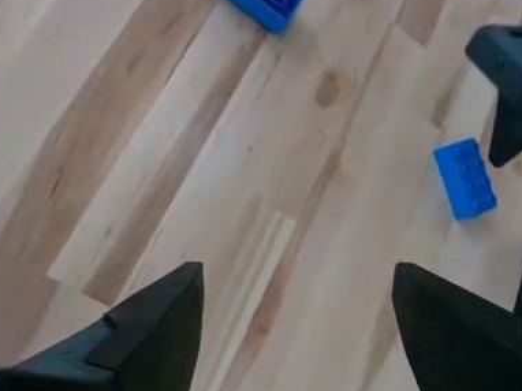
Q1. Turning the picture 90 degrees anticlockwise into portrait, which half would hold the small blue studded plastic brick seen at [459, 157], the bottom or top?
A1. top

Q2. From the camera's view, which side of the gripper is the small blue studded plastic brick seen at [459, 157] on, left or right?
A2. right

